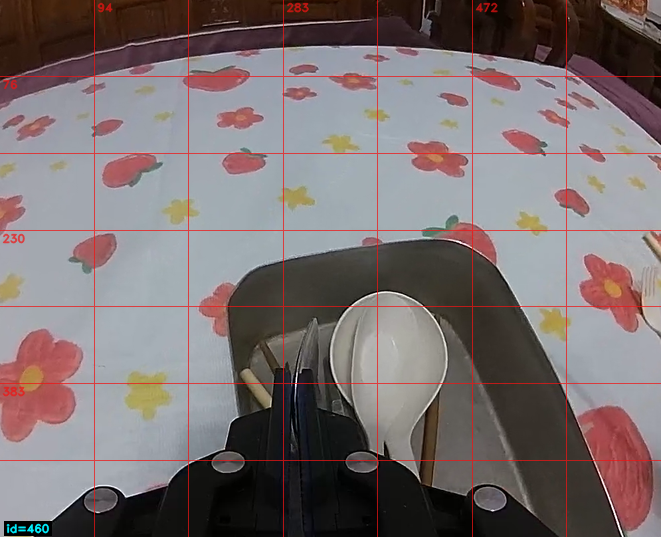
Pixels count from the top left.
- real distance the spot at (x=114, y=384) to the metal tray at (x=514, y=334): 8 in
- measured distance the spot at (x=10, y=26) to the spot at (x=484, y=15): 51 in
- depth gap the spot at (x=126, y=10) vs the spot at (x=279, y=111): 20 in
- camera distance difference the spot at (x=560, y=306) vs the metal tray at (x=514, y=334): 3 in
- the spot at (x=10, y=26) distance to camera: 31 in
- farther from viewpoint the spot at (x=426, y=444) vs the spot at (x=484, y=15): The spot at (x=484, y=15)
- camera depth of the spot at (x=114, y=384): 7 in
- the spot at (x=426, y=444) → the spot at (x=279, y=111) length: 13 in
